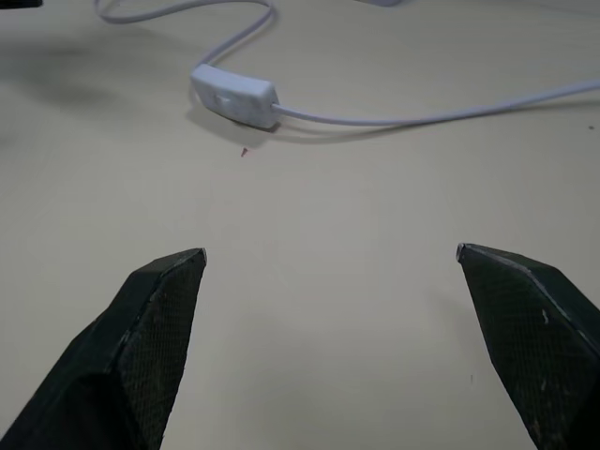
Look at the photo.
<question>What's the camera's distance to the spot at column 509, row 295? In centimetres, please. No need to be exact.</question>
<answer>approx. 8 cm</answer>
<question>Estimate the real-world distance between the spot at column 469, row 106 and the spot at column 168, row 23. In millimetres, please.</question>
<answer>approx. 256 mm</answer>
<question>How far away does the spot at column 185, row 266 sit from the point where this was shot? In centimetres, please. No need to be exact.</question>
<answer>approx. 9 cm</answer>
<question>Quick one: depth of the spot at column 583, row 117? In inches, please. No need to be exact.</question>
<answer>approx. 8 in</answer>
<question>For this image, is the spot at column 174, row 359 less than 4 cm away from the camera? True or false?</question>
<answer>false</answer>
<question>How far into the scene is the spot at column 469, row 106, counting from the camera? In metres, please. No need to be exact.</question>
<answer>approx. 0.22 m</answer>
